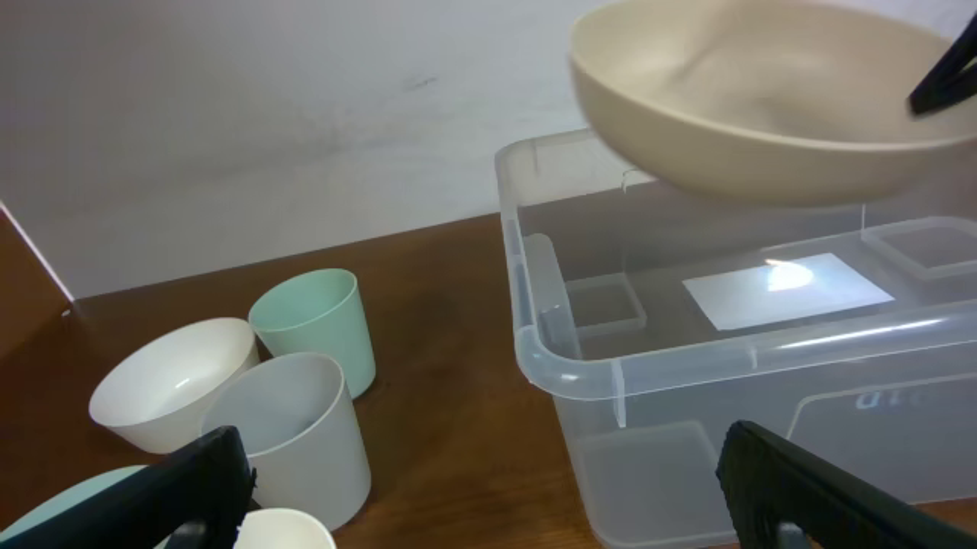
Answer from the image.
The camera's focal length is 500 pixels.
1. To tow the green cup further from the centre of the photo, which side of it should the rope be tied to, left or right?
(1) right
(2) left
(2) left
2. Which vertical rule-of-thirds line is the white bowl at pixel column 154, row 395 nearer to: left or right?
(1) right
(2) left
(2) left
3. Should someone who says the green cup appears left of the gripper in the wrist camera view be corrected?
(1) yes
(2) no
(2) no
